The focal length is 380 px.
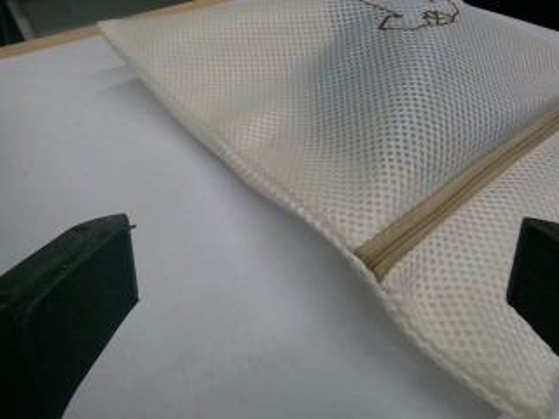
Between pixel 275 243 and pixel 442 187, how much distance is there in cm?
9.5

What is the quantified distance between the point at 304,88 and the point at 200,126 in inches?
3.11

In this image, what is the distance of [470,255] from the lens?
0.178m

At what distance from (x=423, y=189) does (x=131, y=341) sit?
0.532ft

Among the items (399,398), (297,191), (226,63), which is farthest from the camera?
(226,63)

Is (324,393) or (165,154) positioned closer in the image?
(324,393)

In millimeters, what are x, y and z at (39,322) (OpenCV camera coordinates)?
(-36, 17, 57)

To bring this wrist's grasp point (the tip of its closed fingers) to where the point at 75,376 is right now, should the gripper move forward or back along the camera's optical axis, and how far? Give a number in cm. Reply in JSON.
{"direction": "back", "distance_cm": 4.7}

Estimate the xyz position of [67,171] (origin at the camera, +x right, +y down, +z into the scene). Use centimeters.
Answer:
(-14.2, -2.5, 25.2)

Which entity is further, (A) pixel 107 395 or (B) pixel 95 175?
(B) pixel 95 175

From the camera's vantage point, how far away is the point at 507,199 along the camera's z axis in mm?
201

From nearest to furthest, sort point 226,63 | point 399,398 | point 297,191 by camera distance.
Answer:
point 399,398 → point 297,191 → point 226,63

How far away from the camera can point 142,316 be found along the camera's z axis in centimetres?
17.9

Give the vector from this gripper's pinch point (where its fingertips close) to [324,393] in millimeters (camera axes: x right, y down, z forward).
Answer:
(7, 68, 41)

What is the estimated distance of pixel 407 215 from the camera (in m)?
0.188

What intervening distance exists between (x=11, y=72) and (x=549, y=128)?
0.448 meters

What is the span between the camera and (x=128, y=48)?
0.300 meters

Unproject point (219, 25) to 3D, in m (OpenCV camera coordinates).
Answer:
(-0.049, -0.149, 0.304)

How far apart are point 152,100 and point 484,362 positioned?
28.9 centimetres

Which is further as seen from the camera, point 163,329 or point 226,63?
point 226,63

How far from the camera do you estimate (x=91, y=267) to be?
70 millimetres

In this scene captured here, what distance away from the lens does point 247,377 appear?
0.159m

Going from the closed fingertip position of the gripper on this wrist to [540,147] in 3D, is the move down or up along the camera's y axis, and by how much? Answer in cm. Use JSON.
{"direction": "up", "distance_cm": 4.5}

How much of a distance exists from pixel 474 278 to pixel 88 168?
0.240 meters

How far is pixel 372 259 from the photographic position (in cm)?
17.1

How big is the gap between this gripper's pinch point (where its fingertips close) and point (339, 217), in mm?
79

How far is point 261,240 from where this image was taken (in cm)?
20.9
